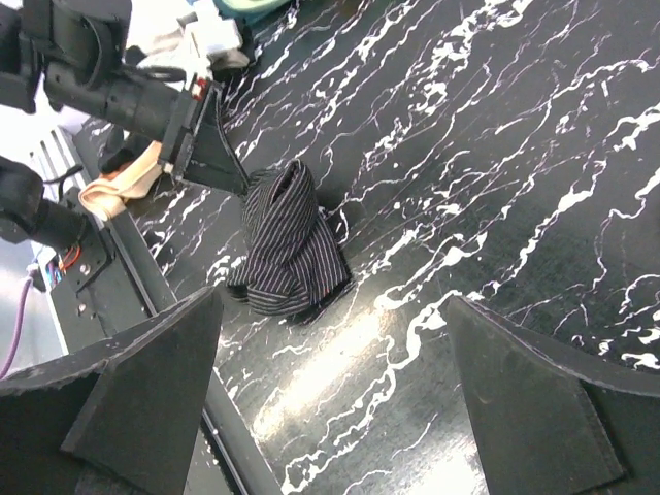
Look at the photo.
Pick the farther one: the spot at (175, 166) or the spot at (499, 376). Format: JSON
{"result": "spot at (175, 166)"}
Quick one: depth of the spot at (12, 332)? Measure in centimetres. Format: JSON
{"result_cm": 58.4}
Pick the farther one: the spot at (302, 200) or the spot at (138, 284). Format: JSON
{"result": "spot at (138, 284)"}
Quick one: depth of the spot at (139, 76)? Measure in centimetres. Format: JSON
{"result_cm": 36.8}
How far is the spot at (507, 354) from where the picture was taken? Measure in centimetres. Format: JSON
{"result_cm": 9.6}
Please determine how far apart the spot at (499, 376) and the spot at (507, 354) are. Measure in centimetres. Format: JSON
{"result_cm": 0.8}
